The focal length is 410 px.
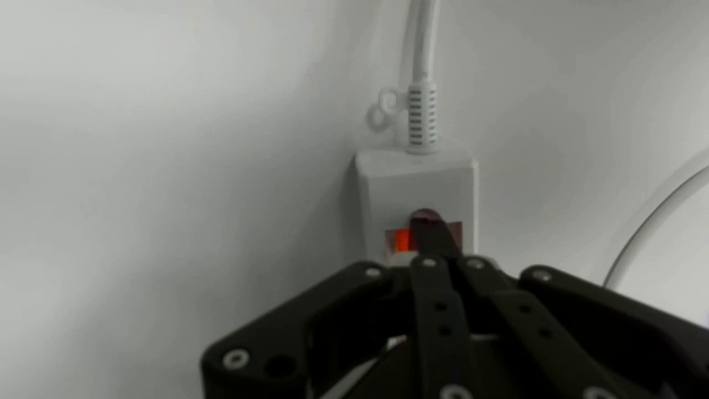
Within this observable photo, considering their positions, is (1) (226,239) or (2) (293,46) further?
(1) (226,239)

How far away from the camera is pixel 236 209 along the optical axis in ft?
0.675

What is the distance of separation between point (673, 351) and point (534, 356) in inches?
1.49

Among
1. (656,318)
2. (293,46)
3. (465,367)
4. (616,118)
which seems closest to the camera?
(465,367)

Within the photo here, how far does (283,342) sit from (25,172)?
0.587ft

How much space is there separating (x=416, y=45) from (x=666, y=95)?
12.7 centimetres

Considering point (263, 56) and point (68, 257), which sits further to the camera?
point (68, 257)

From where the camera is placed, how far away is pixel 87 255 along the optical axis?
209mm

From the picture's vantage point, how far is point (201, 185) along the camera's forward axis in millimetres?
200

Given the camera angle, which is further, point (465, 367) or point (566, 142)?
point (566, 142)

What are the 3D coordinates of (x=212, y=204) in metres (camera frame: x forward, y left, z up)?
(0.204, 0.072, -0.001)

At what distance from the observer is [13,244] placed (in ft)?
0.670

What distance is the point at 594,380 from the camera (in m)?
0.073

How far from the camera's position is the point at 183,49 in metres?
0.179

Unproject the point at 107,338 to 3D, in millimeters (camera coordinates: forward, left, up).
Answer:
(227, 139, -77)

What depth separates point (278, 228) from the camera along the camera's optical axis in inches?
8.30

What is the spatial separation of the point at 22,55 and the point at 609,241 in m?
0.300

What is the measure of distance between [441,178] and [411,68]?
0.057 metres

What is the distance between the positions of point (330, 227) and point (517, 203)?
0.099 meters

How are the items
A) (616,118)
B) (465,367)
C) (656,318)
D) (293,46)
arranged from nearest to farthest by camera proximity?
1. (465,367)
2. (656,318)
3. (293,46)
4. (616,118)

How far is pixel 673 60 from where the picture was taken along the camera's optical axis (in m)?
0.193

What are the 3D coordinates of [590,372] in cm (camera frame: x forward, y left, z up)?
(7.5, -4.3, -3.1)

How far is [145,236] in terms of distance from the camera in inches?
8.18
